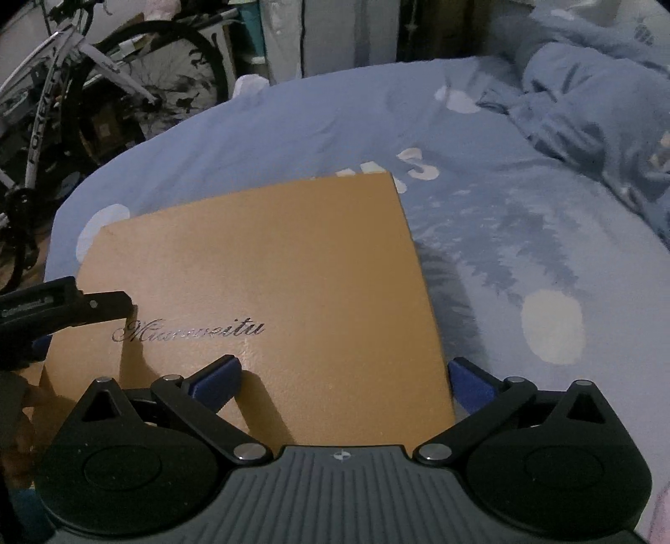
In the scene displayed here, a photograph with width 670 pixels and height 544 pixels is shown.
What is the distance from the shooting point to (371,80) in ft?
1.593

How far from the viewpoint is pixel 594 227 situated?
0.321 metres

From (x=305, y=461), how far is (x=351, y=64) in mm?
1020

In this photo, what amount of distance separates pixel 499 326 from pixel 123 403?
270mm

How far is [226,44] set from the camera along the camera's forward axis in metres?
0.845

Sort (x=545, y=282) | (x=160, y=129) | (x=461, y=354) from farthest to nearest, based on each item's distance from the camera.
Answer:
(x=160, y=129)
(x=545, y=282)
(x=461, y=354)

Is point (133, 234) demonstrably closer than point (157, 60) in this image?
Yes

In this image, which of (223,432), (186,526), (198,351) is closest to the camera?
(186,526)

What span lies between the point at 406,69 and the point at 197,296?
0.632m

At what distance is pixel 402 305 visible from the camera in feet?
0.493

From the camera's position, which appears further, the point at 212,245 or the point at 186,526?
the point at 212,245

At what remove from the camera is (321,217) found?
0.187 m

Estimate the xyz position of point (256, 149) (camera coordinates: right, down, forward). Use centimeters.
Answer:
(-11.5, -18.0, 36.7)

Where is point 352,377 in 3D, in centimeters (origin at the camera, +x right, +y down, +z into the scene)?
(0.3, 3.8, 13.1)

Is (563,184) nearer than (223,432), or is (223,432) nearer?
(223,432)

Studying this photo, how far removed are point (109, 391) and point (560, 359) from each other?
1.037ft

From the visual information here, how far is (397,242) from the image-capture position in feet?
0.569

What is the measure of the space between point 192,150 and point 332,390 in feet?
1.315

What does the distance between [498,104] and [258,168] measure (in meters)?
0.463

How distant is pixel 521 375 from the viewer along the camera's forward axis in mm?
227

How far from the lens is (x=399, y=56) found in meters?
0.820

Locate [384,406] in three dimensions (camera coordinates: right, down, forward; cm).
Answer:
(1.7, 4.9, 12.2)

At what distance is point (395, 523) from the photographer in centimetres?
3.8
